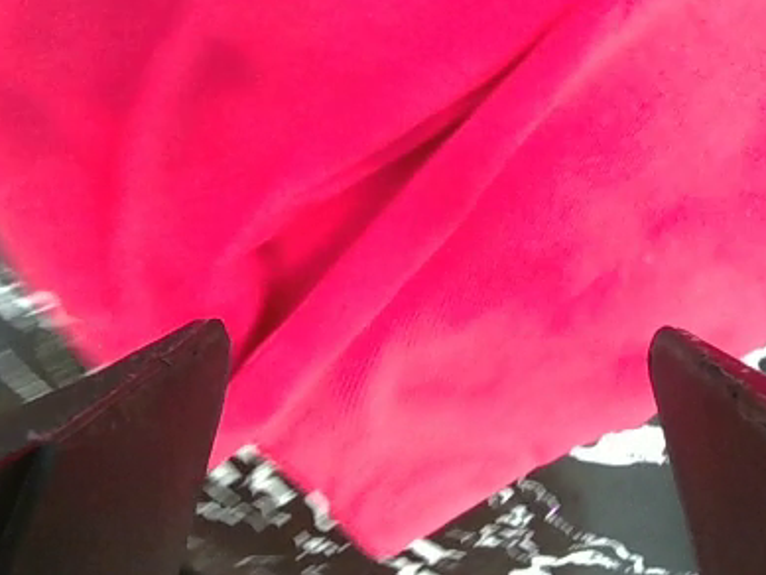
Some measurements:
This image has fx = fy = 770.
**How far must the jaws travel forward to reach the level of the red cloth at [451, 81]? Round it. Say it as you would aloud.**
five centimetres

